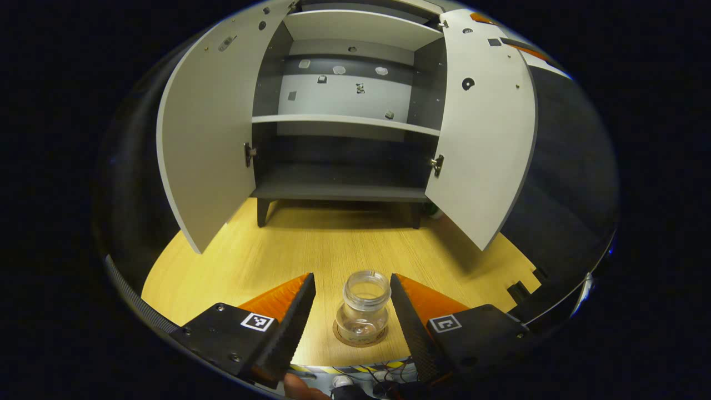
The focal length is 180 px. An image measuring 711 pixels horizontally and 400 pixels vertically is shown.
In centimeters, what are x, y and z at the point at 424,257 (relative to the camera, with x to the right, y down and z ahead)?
(17.3, 15.7, 40.6)

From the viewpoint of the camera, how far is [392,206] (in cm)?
61.6

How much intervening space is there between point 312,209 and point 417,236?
0.337 m

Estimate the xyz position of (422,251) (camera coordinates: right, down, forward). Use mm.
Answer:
(177, 147, 425)

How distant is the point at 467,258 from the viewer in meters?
0.403

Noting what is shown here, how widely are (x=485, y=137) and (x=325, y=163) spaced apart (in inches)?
20.15

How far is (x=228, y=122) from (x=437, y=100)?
51.1cm

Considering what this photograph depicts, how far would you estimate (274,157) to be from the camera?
561mm

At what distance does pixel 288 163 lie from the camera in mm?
579

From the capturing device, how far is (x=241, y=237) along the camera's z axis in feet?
1.332

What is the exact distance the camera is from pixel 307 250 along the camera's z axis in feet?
1.323

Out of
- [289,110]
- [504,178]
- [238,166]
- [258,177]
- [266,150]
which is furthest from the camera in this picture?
[289,110]

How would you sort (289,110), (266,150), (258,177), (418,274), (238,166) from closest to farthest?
(238,166), (418,274), (258,177), (266,150), (289,110)

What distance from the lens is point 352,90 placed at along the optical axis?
51.8 centimetres

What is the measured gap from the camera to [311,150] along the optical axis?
1.990 ft

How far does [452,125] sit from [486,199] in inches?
8.09

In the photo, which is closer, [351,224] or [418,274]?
[418,274]

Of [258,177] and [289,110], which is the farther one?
[289,110]

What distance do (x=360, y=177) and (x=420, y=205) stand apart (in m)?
0.199

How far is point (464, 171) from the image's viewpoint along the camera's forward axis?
0.990ft

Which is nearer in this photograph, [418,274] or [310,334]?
[310,334]

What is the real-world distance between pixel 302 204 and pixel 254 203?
0.186 meters

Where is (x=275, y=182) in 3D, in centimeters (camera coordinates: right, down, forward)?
(-21.4, -6.1, 43.9)
